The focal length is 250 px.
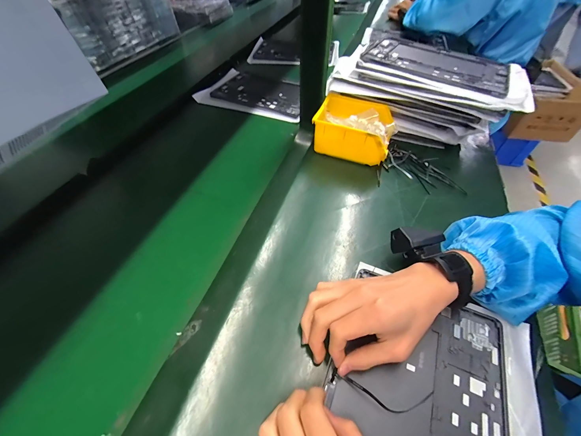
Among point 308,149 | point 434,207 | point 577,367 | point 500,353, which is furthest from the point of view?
point 577,367

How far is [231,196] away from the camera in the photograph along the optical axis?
444mm

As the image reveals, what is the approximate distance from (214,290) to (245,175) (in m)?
0.23

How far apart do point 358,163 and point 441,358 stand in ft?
1.07

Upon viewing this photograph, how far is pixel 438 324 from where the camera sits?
0.964ft

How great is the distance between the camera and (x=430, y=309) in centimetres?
25.4

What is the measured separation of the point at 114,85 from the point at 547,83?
2.10 metres

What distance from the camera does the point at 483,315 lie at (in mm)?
298

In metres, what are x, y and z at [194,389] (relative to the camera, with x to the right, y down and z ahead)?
(-0.096, 0.172, 0.252)

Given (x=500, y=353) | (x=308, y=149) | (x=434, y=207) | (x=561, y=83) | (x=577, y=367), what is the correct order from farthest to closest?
(x=561, y=83) > (x=577, y=367) > (x=308, y=149) > (x=434, y=207) > (x=500, y=353)

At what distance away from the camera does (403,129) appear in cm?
50.5

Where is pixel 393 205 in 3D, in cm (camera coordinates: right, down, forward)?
(17.1, -2.1, 41.7)

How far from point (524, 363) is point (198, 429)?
1.131ft

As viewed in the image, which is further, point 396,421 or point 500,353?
point 500,353

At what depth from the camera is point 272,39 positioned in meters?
0.94

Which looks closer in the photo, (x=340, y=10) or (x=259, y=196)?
(x=259, y=196)

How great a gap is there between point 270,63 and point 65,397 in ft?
2.85

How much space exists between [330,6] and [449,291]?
0.42m

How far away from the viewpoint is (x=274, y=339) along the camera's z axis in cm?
29.2

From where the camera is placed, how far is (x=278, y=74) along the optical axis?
729 millimetres

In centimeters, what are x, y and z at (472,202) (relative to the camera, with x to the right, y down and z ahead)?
(30.9, -2.7, 42.7)

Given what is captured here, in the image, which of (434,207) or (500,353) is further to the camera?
(434,207)

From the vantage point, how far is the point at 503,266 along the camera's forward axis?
287mm
